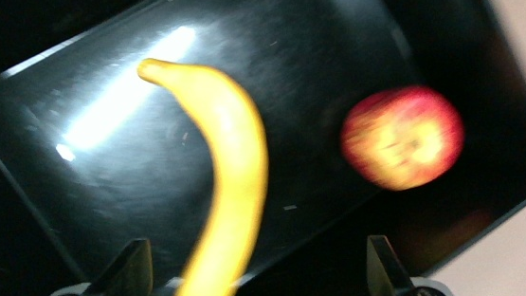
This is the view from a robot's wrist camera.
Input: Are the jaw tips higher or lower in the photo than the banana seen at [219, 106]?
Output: Lower.
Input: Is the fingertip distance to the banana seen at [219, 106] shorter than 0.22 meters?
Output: Yes.
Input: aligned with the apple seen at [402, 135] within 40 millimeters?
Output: No.
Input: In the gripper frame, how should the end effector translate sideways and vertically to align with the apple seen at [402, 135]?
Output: 0.085 meters right and 0.038 meters up.
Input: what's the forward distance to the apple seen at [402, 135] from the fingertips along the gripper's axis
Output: 0.072 meters.
